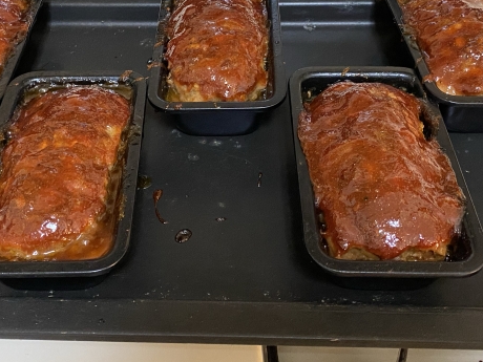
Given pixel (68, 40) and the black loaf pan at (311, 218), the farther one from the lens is pixel (68, 40).
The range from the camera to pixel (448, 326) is 0.460 meters.
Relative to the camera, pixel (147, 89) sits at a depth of 0.558 meters.
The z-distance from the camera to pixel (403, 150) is 0.502 meters.
